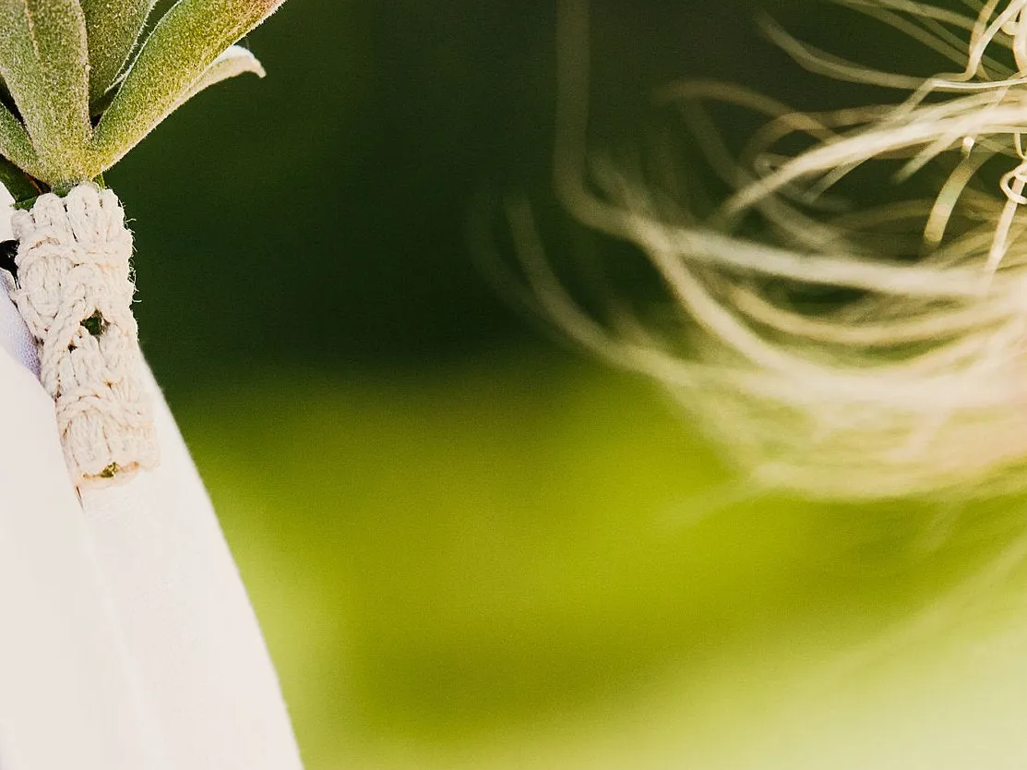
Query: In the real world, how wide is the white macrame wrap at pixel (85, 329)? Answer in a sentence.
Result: Side to side, the width of the white macrame wrap at pixel (85, 329) is about 0.6 inches.
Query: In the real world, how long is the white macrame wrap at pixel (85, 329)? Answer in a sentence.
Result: The actual length of the white macrame wrap at pixel (85, 329) is close to 1.5 inches.
